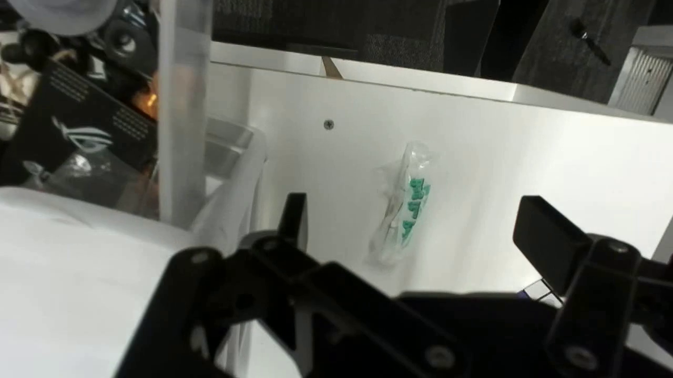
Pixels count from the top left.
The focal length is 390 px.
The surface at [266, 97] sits 287mm from the camera.
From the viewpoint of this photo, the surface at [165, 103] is 129mm away.
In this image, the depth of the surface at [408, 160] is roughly 309mm.
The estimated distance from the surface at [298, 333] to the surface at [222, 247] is 66mm.
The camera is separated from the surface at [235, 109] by 289mm.
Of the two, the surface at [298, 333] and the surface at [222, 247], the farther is the surface at [222, 247].
